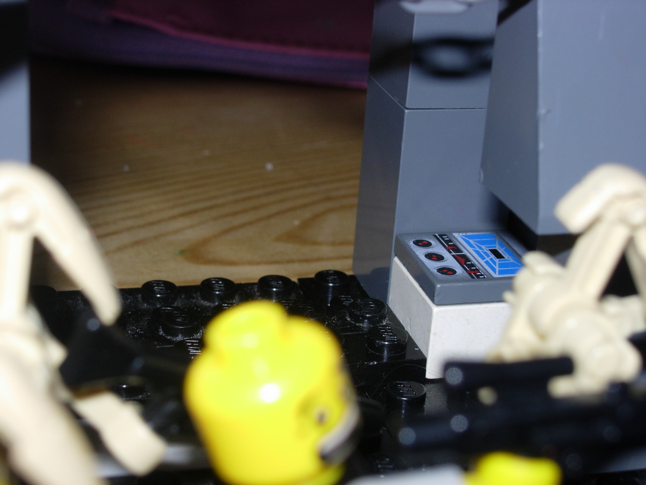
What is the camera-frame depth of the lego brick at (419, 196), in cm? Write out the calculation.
Edge pixels: (374, 80), (374, 297)
Actual size across the line of sight ≈ 2.9 cm
Size in the image = 297 − 80 = 217 px
Focal length ≈ 1530 px
Depth = focal length × actual size / size in the image = 1530 × 2.9 / 217 = 20.4 cm
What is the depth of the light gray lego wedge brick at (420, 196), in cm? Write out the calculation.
Edge pixels: (374, 80), (374, 296)
Actual size across the line of sight ≈ 2.9 cm
Size in the image = 296 − 80 = 216 px
Depth = focal length × actual size / size in the image = 1530 × 2.9 / 216 = 20.5 cm
